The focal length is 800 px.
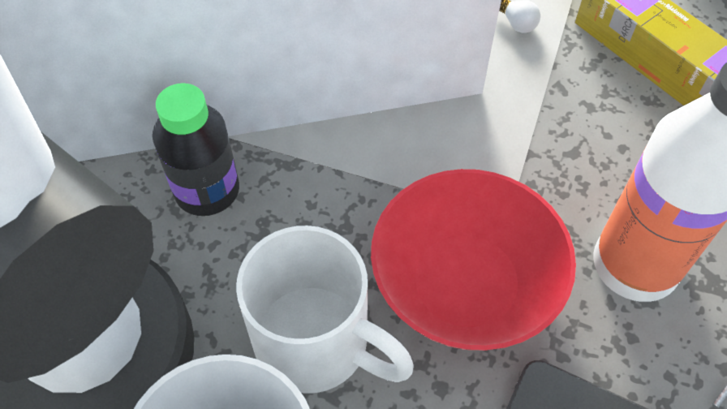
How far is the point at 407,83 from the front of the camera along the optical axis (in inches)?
23.20

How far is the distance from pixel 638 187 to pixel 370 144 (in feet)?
0.683

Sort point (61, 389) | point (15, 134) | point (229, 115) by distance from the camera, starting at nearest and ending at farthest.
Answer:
point (15, 134) < point (61, 389) < point (229, 115)

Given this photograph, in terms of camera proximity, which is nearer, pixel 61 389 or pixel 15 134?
pixel 15 134

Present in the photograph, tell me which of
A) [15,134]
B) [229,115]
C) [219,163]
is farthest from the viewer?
[229,115]

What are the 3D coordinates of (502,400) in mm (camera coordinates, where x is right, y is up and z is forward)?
(86, -121, 493)

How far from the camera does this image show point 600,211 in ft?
1.851

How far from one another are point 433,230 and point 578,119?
0.507ft

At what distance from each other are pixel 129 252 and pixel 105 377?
120 mm

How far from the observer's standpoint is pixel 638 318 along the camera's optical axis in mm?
521

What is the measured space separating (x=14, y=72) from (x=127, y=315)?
0.174m

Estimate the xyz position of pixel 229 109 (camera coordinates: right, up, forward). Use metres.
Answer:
(-0.096, 0.068, 0.572)

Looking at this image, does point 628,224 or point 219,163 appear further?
point 219,163

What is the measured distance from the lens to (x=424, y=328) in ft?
1.616

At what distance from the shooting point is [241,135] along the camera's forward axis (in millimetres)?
597

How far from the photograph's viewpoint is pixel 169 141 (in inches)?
19.67

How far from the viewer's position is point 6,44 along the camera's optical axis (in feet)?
1.569

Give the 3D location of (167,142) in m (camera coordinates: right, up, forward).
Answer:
(-0.123, 0.039, 0.501)

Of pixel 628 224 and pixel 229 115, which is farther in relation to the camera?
pixel 229 115

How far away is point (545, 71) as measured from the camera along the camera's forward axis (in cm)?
63.1

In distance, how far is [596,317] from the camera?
1.711 ft

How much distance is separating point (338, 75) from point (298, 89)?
31 mm

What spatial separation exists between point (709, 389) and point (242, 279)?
0.296 meters
